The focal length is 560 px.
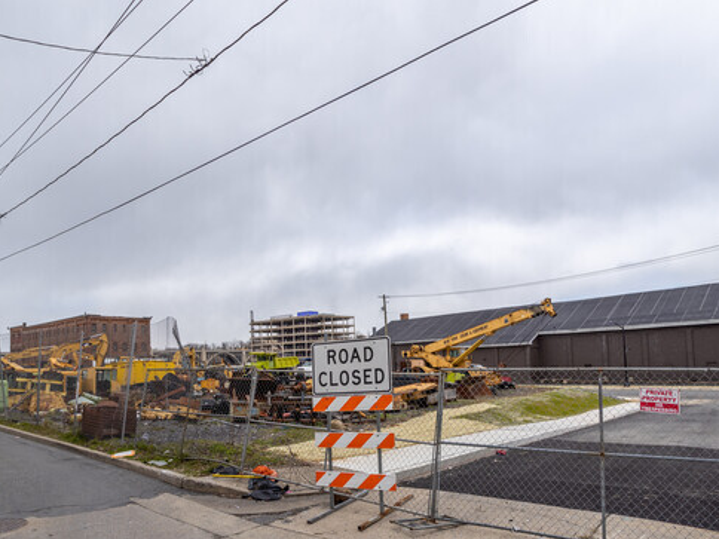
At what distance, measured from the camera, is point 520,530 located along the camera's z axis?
6.17m

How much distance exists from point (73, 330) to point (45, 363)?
6.52 metres

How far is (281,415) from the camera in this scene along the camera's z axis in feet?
58.3

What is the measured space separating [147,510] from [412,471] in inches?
168

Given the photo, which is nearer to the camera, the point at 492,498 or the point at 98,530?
the point at 98,530

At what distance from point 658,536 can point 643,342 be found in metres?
48.9

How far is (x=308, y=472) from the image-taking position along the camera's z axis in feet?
31.1

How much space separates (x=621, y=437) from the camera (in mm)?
15228

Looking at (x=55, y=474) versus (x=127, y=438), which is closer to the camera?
(x=55, y=474)

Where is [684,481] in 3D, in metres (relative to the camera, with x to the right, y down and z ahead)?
(5.25, 3.46, 9.16)

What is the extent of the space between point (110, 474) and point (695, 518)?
9173mm

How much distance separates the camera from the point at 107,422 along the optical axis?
1309 centimetres

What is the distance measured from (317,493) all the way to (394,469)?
184cm

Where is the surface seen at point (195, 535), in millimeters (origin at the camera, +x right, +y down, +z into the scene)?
(-1903, 3085, 6309)

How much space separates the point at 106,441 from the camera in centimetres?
1276

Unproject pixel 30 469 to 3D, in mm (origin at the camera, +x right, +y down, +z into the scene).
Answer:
(-6198, 3787, 10171)

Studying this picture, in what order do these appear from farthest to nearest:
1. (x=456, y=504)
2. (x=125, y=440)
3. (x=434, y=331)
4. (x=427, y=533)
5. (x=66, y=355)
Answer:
(x=434, y=331) > (x=66, y=355) > (x=125, y=440) > (x=456, y=504) > (x=427, y=533)

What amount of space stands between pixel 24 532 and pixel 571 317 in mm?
56086

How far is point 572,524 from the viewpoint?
653 cm

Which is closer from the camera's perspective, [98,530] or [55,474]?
[98,530]

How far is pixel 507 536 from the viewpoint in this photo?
20.1 ft

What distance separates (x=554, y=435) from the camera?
1457 centimetres

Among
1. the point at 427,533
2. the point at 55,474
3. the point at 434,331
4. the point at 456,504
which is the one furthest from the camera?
the point at 434,331
